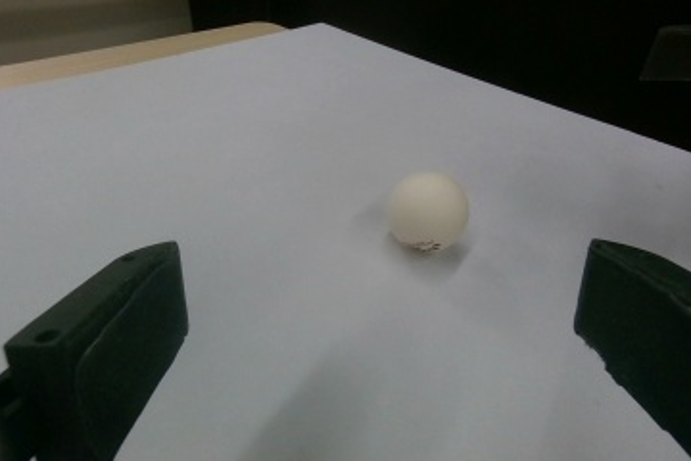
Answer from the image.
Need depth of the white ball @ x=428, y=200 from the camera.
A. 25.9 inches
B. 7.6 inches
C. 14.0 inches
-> B
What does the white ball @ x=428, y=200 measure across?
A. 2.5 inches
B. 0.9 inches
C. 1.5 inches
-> C
